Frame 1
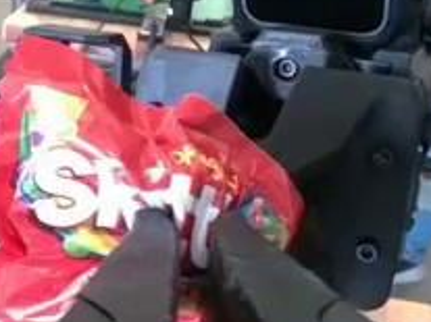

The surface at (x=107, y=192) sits 11 centimeters from the camera.
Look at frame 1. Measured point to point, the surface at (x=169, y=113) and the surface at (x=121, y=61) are 10 centimeters apart.
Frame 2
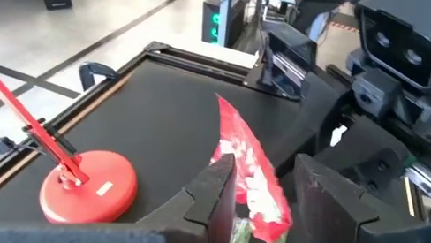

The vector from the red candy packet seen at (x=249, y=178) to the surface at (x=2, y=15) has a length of 362 centimeters.
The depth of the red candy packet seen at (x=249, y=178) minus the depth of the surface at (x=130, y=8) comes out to -316 centimeters.
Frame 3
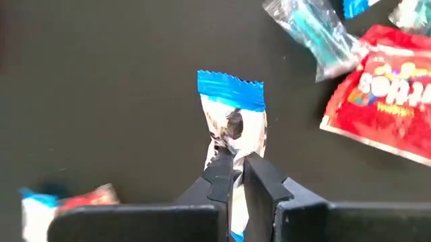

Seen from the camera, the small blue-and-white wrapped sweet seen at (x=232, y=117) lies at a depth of 10 centimeters.
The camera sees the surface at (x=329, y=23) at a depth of 13 centimeters.
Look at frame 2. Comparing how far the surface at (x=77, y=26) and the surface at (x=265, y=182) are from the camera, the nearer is the surface at (x=265, y=182).
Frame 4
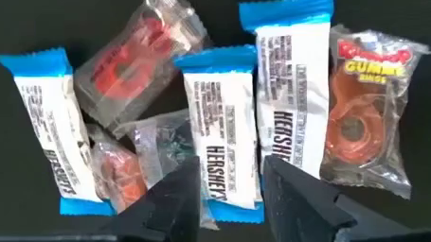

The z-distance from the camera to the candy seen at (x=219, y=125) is 13 centimeters.
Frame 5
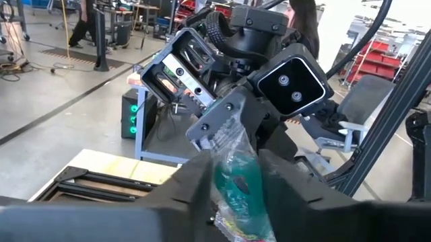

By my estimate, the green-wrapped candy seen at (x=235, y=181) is 10 centimeters from the camera.
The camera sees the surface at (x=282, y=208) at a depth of 8 centimeters.
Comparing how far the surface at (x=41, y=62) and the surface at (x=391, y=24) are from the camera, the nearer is the surface at (x=41, y=62).
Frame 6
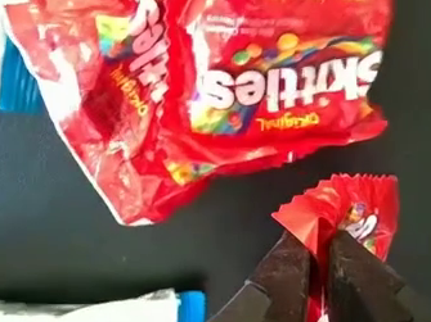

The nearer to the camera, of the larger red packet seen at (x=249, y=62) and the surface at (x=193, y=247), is the larger red packet seen at (x=249, y=62).
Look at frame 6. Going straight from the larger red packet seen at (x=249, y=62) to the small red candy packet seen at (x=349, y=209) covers 5 centimeters.
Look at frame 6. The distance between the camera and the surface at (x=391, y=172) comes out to 15 centimeters.
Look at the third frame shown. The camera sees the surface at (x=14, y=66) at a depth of 18 centimeters.
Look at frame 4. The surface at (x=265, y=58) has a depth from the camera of 11 centimeters.
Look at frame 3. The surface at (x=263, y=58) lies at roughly 15 centimeters from the camera.
